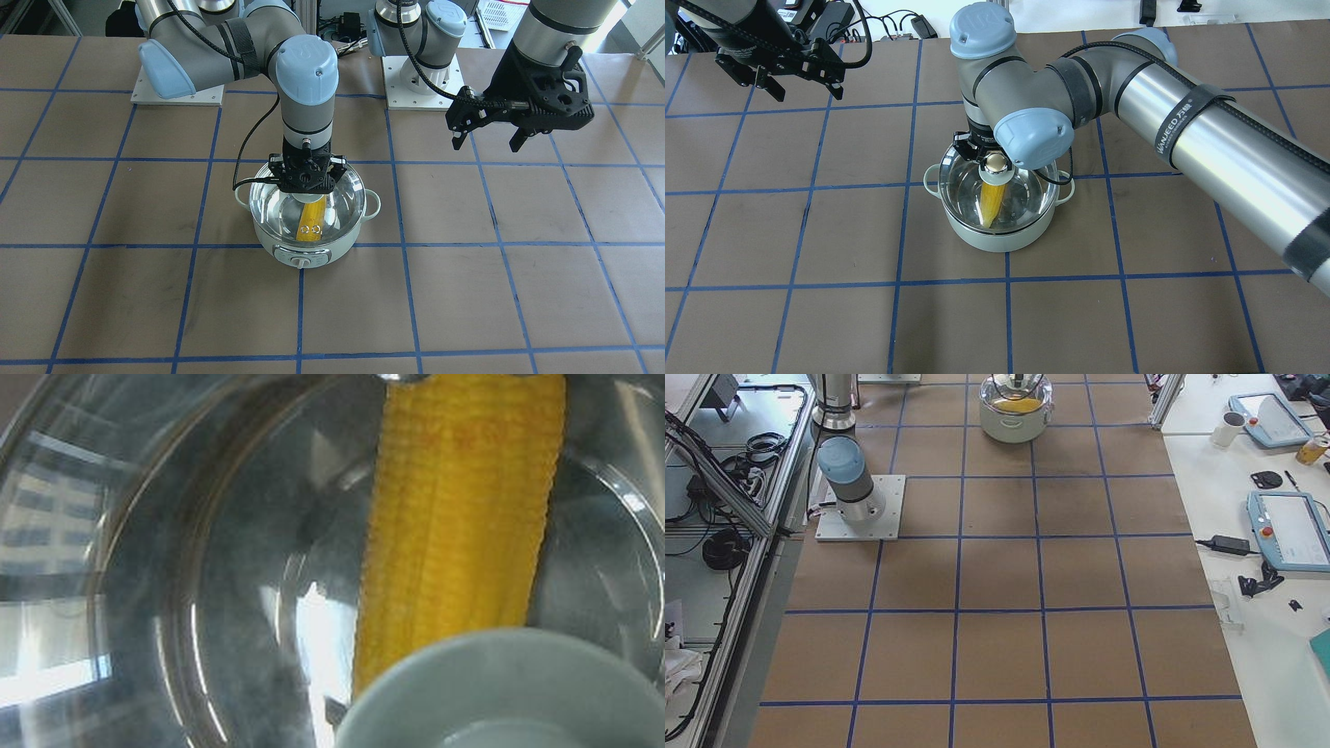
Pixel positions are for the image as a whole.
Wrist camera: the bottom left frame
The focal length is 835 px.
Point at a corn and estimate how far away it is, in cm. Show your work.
Pixel: (459, 513)
Edge pixels: (371, 505), (544, 529)
Size in pixels = √((544 − 371)² + (529 − 505)²) = 175 px
Actual size ≈ 4.9 cm
Distance = focal length × actual size ÷ size in pixels = 835 × 4.9 ÷ 175 = 23.4 cm
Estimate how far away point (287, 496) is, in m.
0.264
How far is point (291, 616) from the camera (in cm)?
27.6
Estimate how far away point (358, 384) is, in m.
0.235
